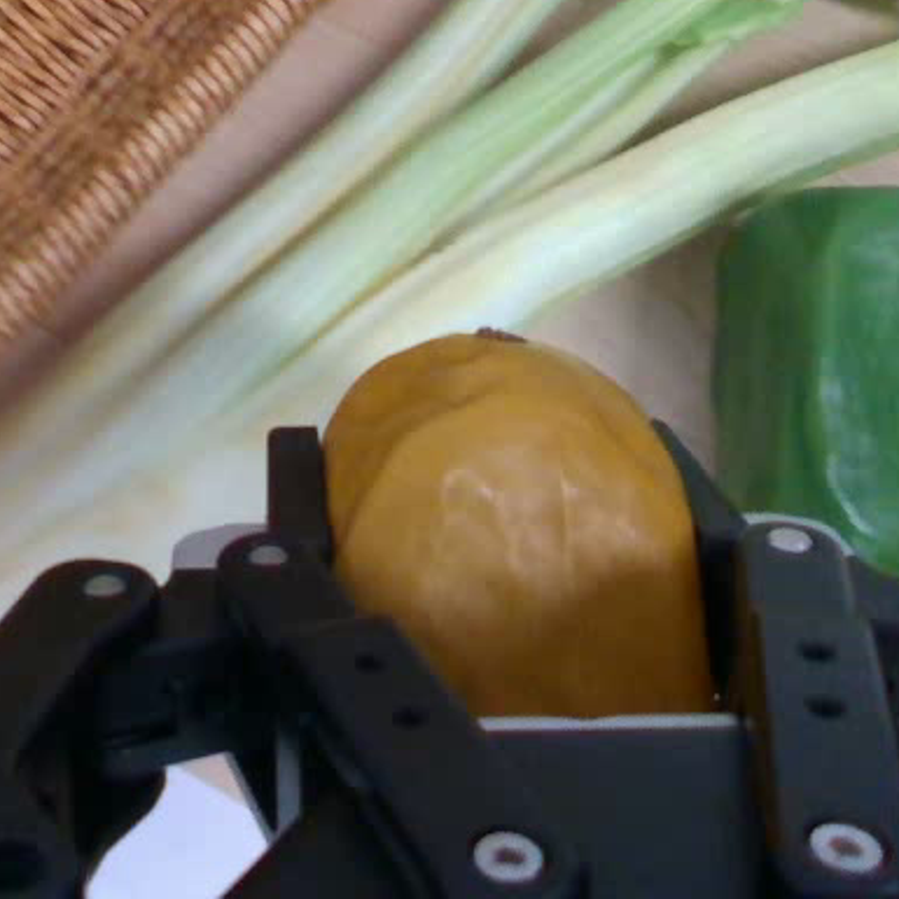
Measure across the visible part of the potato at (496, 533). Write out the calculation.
True span ≈ 3.9 cm
Endpoints: (336, 554), (686, 509)
Apparent span = √((686 - 336)² + (554 - 509)²) = 353 px
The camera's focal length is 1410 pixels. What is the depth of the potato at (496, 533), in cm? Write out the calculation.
Depth = focal length · true span / apparent span = 1410 · 3.9 / 353 = 15.6 cm
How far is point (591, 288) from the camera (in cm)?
30.3
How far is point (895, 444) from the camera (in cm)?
25.6
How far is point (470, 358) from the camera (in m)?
0.178
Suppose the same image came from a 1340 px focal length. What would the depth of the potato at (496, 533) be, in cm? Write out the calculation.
Depth = focal length · true span / apparent span = 1340 · 3.9 / 353 = 14.8 cm
